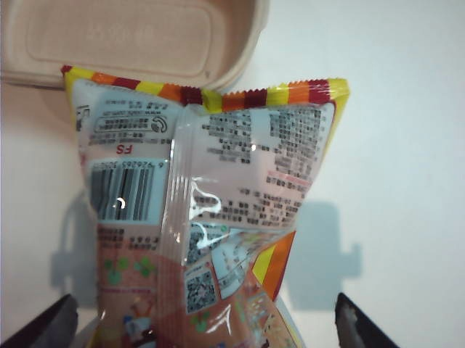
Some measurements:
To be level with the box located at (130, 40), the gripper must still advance 174 millimetres.
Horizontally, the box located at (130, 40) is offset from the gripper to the left.
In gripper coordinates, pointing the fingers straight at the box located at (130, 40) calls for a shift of 66 millimetres left and 41 millimetres up.
